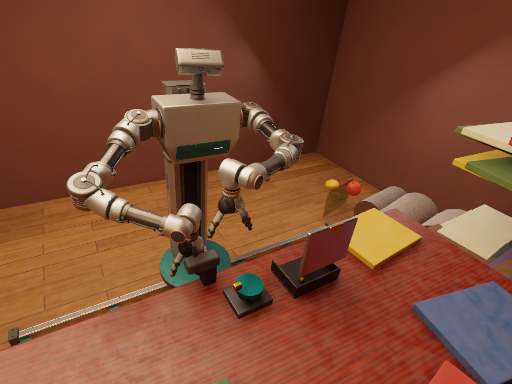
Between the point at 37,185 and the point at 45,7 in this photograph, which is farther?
the point at 37,185

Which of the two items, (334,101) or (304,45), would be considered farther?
(334,101)

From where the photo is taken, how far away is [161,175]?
314.3 cm

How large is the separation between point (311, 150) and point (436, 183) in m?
1.67

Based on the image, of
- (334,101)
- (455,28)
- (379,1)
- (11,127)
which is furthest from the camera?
(334,101)

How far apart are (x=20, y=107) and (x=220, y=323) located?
2.34 meters

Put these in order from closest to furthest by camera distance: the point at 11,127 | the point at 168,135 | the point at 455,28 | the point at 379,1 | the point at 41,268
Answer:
the point at 168,135 < the point at 41,268 < the point at 11,127 < the point at 455,28 < the point at 379,1

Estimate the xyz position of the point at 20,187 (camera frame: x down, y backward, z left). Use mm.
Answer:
(-38, -2519, 1969)

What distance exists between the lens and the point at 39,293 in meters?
1.87

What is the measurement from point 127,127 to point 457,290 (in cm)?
143.6

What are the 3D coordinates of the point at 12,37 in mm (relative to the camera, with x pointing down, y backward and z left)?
(-1051, -2049, 1656)

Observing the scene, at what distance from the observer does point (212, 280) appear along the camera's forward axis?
110.6 centimetres

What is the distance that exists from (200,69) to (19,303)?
1.76 m

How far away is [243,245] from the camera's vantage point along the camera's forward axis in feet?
7.93

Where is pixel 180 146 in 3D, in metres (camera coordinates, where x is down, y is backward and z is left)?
(-0.196, -1.295, 0.324)

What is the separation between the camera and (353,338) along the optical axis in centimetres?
98.4

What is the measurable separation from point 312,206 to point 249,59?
160.0 cm

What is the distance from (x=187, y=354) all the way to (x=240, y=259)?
1340 millimetres

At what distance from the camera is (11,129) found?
2.29 meters

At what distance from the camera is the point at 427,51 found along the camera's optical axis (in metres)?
2.69

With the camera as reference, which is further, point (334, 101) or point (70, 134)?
point (334, 101)

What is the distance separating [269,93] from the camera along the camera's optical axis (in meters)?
3.34

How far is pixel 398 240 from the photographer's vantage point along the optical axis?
55.19 inches
